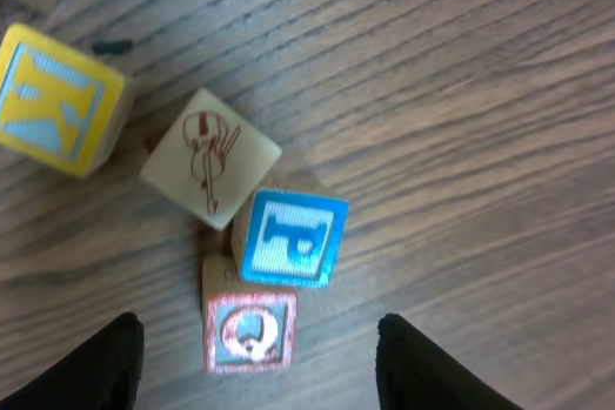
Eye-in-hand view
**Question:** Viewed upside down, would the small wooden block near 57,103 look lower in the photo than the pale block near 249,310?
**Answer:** yes

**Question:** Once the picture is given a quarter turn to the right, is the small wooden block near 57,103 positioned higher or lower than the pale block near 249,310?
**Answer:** higher

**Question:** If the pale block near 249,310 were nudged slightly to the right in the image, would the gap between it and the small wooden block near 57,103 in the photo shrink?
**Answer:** no

